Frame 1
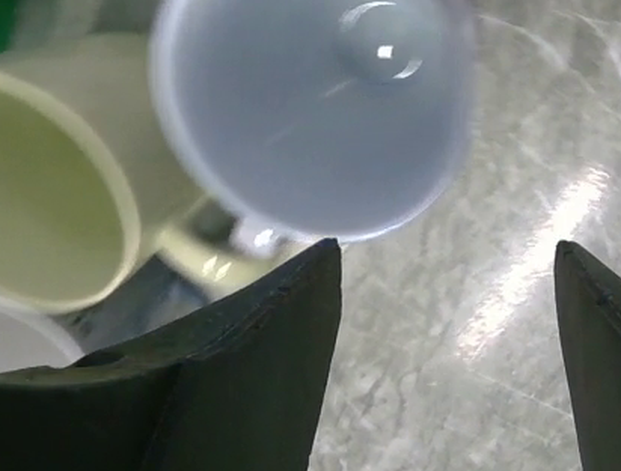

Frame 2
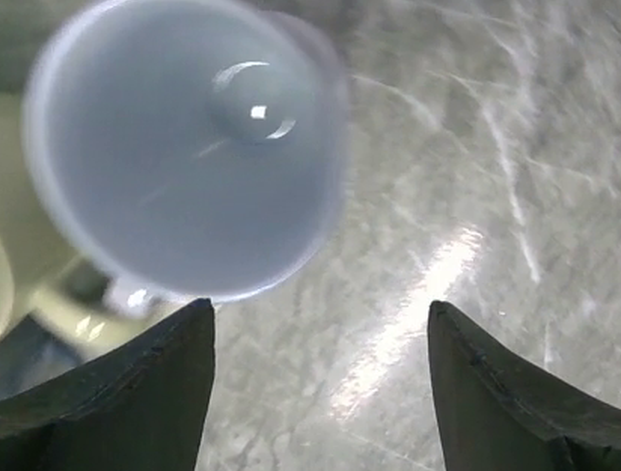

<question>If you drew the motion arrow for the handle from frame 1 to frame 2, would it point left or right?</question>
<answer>Left</answer>
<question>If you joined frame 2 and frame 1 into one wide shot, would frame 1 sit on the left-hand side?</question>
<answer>Yes</answer>
